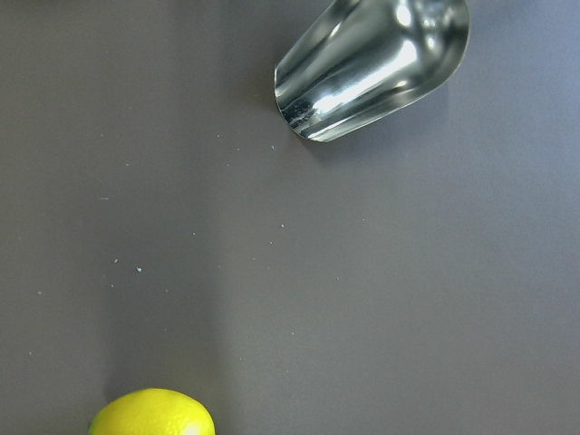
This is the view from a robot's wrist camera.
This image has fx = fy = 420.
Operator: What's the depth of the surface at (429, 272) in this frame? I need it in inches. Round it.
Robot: 13 in
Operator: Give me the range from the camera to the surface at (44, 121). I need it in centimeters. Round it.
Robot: 33 cm
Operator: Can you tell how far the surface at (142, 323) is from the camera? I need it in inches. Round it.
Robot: 13 in
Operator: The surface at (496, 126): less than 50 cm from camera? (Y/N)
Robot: Y
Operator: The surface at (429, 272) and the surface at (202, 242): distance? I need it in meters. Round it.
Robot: 0.18 m
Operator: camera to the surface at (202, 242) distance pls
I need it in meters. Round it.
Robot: 0.33 m
